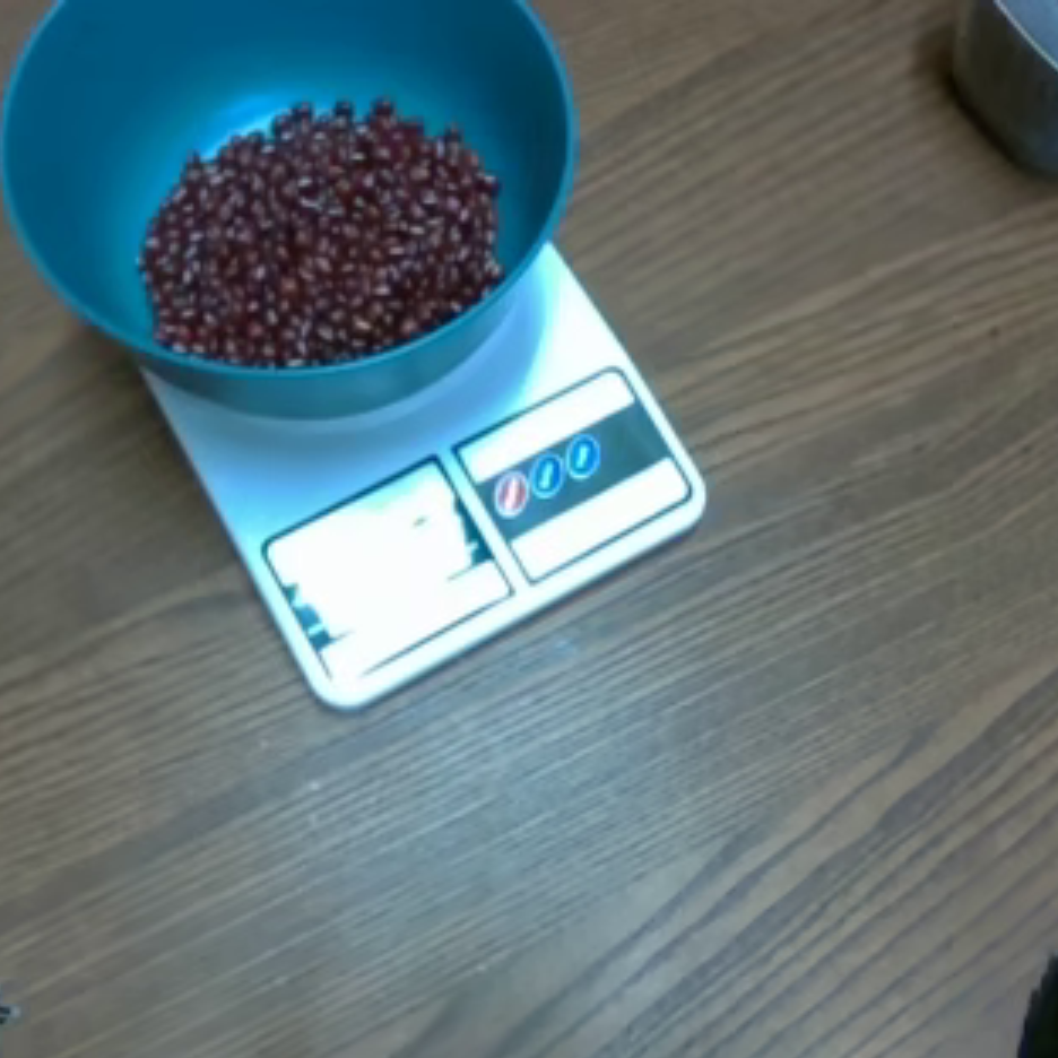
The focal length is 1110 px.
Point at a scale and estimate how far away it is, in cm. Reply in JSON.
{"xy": [425, 513], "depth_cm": 37.4}
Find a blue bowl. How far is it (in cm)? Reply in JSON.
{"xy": [154, 79], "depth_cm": 36.4}
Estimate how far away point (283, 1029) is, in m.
0.341
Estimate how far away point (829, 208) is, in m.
0.444
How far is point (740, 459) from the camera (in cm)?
40.7
